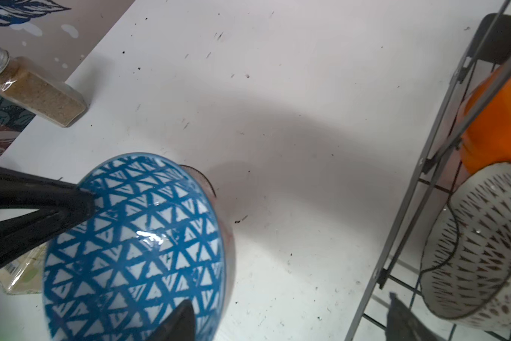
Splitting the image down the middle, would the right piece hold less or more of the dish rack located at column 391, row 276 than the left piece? More.
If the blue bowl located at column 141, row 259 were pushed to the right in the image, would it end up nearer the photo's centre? Yes.
